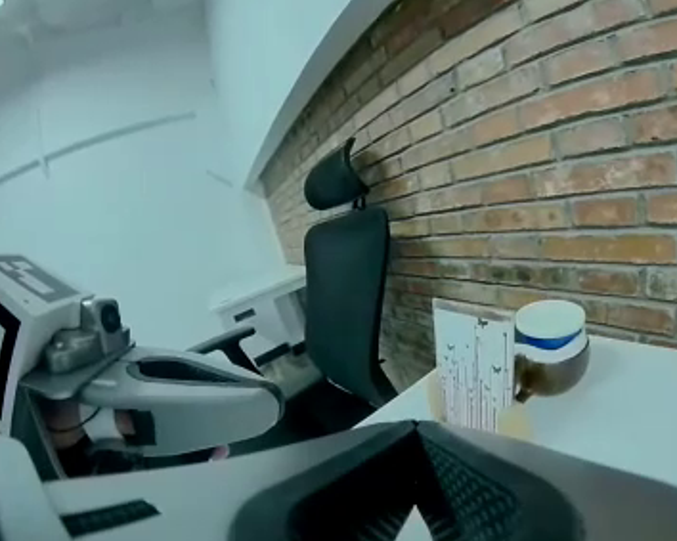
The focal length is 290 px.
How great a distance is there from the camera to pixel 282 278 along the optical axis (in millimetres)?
1772

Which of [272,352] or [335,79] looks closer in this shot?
[335,79]

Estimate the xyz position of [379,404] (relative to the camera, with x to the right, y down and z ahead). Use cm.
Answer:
(9.4, 34.7, 70.4)

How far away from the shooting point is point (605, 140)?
11.02 inches

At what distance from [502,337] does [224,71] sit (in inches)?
90.41

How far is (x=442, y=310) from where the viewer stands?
25.3 centimetres

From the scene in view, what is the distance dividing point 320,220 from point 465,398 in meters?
1.237

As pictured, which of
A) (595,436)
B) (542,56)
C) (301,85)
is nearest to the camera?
(595,436)

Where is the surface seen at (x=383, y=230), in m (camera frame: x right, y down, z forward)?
(0.102, -0.095, 0.671)

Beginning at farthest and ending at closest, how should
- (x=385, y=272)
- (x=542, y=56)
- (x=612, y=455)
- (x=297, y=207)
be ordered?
(x=297, y=207) → (x=385, y=272) → (x=542, y=56) → (x=612, y=455)

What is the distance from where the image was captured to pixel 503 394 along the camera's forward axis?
0.633 feet

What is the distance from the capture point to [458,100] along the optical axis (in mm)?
503

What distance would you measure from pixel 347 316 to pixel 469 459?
73.8cm

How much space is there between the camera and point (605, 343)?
264 millimetres

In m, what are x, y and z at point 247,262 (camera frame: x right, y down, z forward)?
(-0.729, -0.063, 2.385)

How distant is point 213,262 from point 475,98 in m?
2.213

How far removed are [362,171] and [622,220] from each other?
74.9 centimetres

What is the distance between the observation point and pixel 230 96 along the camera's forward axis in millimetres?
1768

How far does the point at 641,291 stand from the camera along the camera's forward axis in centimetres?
28.1

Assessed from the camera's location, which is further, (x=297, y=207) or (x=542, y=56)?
(x=297, y=207)

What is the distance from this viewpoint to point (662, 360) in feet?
0.607

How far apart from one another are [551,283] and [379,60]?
0.694 m
